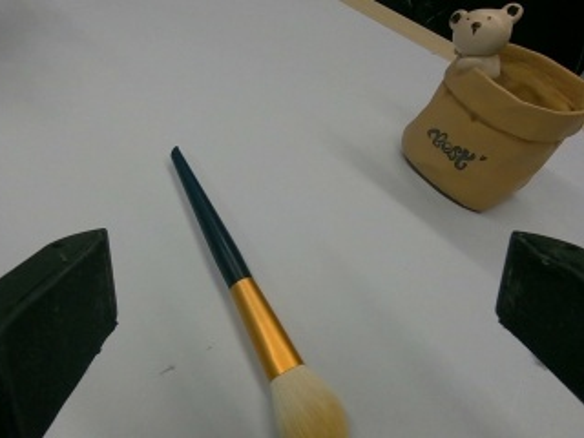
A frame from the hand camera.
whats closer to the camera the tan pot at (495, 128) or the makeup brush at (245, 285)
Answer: the makeup brush
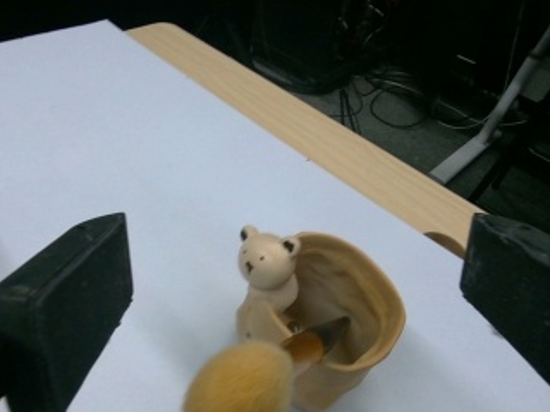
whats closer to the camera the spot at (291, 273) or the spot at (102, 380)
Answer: the spot at (291, 273)
